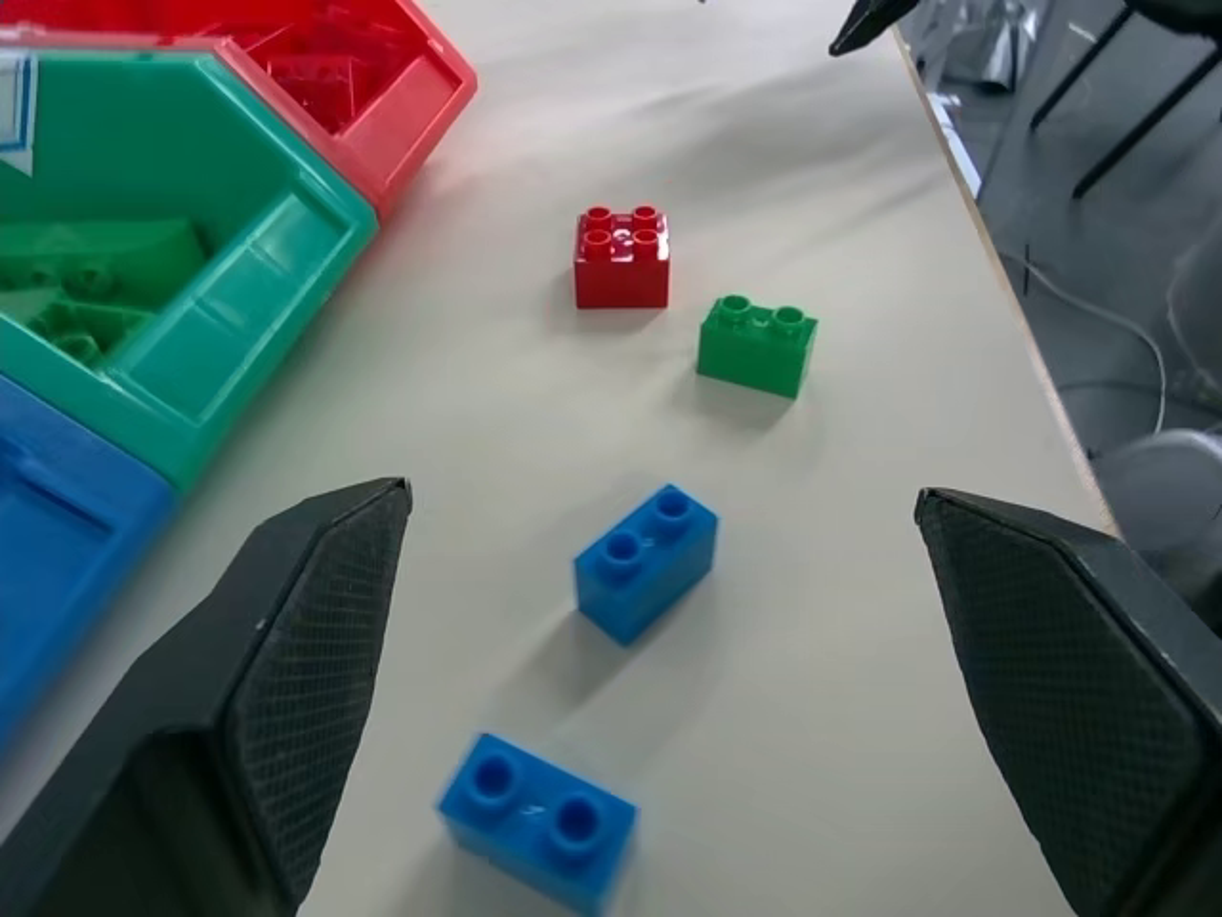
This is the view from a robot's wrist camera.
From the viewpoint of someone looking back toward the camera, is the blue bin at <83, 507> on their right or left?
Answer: Right
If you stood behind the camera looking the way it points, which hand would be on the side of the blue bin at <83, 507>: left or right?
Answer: Left
